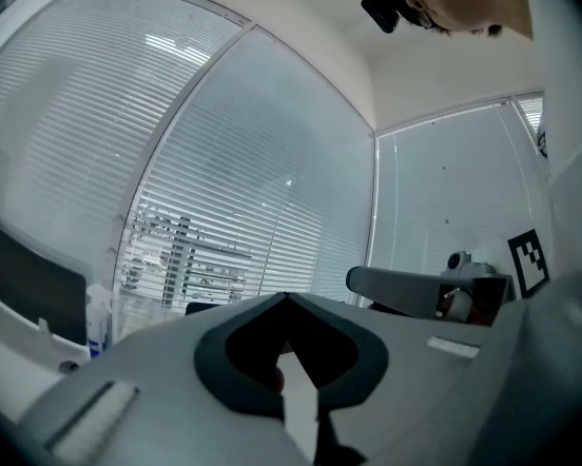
What's the camera's distance to the point at column 352, row 239? Reply in plain English.
Looks like 89.8 centimetres.
The point at column 427, row 217 from the point at column 391, row 248, distance? Reply in plain English.
28.6 centimetres
Quick one: the point at column 391, row 248 or the point at column 427, row 217, which is farther out from the camera? Reply in plain English.
Looks like the point at column 391, row 248.
what depth is the point at column 362, row 259 at
Reply in plain English.
The point at column 362, row 259 sits about 98.6 centimetres away.
distance from camera to the point at column 167, row 166? Reply in plain English.
35.3 centimetres, roughly.
Of the two, the point at column 333, row 212 and the point at column 379, row 162, which one is farther back? Reply in plain English.
The point at column 379, row 162 is deeper.
